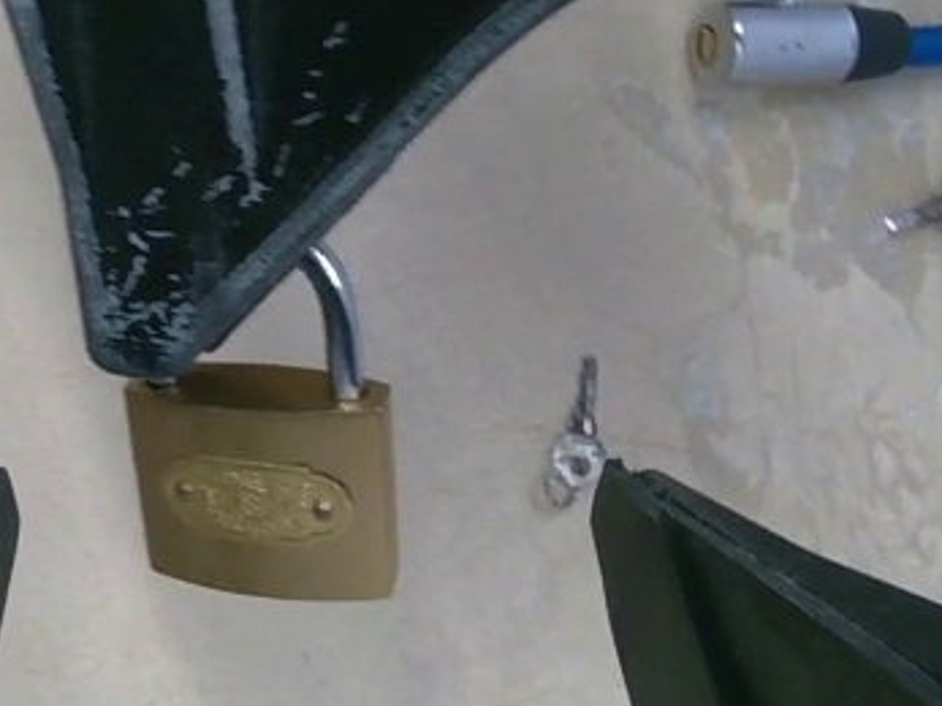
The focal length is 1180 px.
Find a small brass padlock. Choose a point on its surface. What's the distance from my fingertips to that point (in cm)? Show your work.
Where the fingertips would meet: at (303, 511), depth ≈ 14.6 cm
Small brass padlock: at (264, 465), depth ≈ 15.9 cm
Ahead = object depth - fingertip depth = 15.9 - 14.6 = 1.3 cm
Right of the fingertips ≈ -0.5 cm
Down from the fingertips ≈ -0.3 cm
Straight-line distance = √(ahead² + right² + down²) = √(1.3² + (-0.5)² + (-0.3)²) = 1.4 cm
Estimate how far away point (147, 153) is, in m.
0.14
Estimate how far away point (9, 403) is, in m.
0.28
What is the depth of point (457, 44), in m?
0.12
